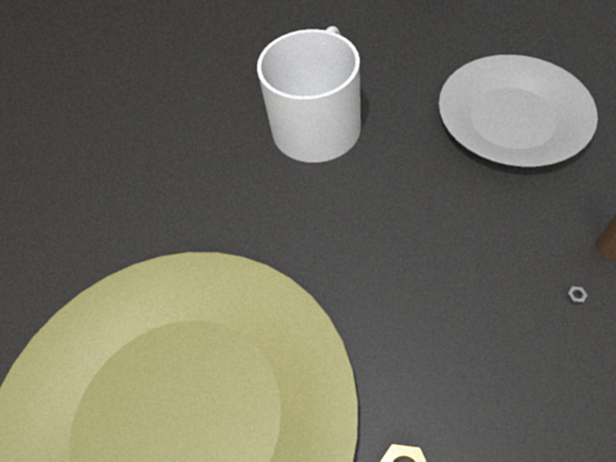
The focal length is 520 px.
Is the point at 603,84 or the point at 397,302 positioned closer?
the point at 397,302

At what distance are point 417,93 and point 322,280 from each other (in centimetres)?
24.2

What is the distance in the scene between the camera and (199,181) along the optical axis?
0.511 m

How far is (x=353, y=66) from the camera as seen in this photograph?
0.482m

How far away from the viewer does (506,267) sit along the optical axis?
42.9 centimetres

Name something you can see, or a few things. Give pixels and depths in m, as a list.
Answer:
- plate (518,110): 0.514 m
- mug (312,74): 0.528 m
- nut (577,291): 0.407 m

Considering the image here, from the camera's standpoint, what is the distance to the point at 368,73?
0.569 m

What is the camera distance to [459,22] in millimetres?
601

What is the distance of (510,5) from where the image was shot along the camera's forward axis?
1.996 feet

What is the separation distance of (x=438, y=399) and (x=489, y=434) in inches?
1.64

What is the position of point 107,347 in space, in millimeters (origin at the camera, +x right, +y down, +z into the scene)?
(-159, 93, 422)

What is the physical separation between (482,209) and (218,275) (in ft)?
0.792

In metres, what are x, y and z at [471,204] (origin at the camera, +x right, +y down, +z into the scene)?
(0.150, -0.024, 0.465)

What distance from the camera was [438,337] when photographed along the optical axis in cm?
40.3

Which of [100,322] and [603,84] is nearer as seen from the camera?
[100,322]

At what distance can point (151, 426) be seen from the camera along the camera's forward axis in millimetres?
387

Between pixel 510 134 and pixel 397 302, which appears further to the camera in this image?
pixel 510 134
